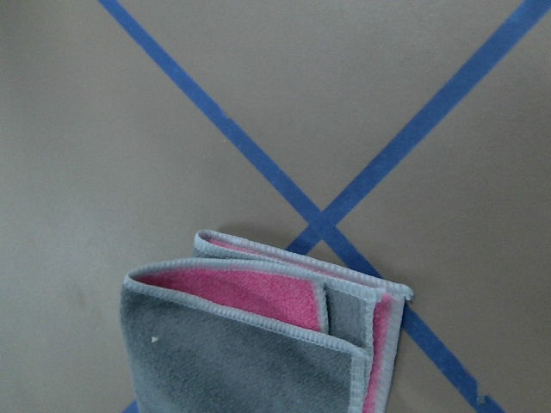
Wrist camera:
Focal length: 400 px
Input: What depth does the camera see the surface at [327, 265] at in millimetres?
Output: 204
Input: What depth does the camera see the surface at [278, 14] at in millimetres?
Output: 213
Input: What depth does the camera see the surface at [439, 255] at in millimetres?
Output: 183
